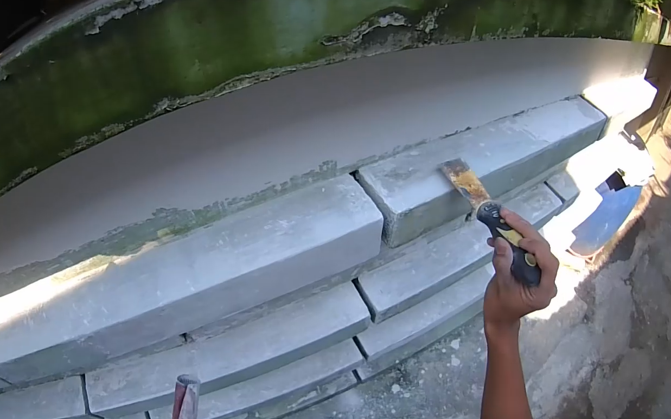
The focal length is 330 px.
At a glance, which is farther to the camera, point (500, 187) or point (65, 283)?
point (500, 187)

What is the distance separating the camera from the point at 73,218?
28.6 cm

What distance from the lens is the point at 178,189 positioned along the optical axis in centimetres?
33.4

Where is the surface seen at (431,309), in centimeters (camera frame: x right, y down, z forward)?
(26.5, 27.1, 85.8)

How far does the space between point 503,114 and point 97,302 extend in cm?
65.4

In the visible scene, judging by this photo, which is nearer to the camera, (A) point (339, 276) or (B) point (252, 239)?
(B) point (252, 239)

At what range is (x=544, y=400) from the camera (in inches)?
48.79

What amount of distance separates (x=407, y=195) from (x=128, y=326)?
1.179ft

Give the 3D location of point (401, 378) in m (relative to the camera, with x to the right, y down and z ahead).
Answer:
(0.314, 0.785, 1.396)

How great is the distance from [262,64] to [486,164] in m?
0.355

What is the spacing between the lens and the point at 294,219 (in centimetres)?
37.7

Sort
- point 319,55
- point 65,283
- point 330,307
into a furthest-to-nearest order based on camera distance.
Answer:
point 330,307
point 65,283
point 319,55

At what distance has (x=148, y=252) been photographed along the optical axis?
349 mm

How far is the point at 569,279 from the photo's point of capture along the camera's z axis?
1707 millimetres

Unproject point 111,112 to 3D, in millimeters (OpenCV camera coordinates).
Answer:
(-127, -56, 153)

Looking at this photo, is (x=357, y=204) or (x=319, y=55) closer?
(x=319, y=55)

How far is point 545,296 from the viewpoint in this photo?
26.9 centimetres

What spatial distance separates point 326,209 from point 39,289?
405mm

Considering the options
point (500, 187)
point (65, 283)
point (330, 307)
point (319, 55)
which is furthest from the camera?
point (330, 307)

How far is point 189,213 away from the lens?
351 millimetres

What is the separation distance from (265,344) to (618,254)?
257.9 centimetres

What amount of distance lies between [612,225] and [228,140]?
2.047 m

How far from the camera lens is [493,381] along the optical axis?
1.146 ft
